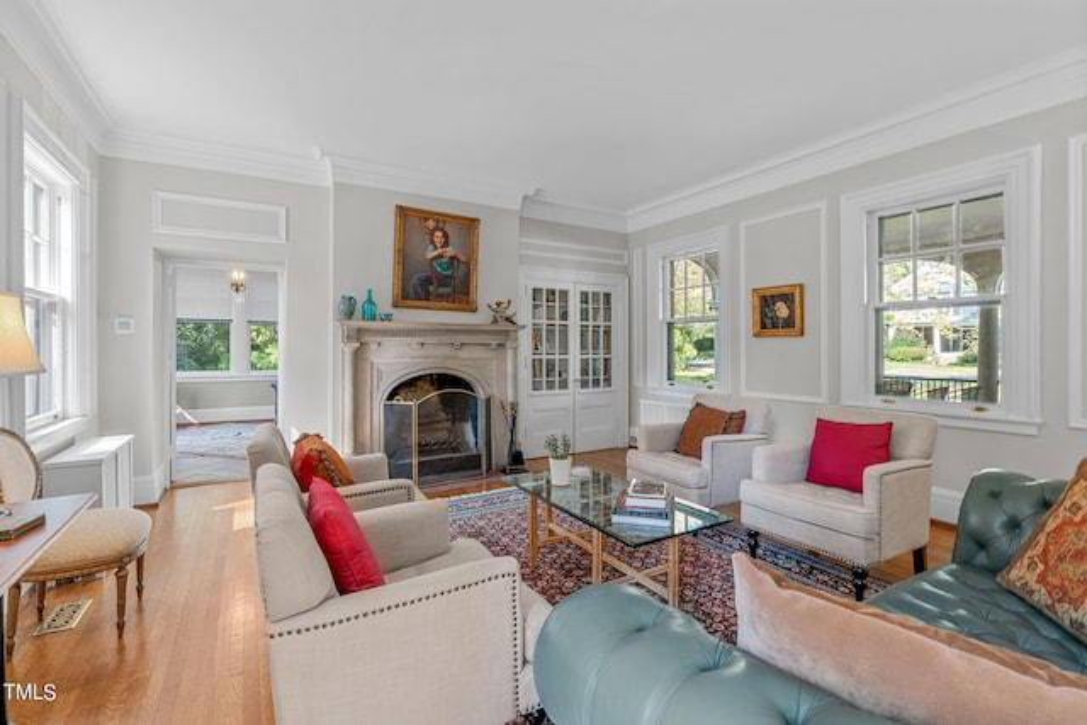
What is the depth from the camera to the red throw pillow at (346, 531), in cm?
146.5
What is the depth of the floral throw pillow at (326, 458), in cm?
239.6
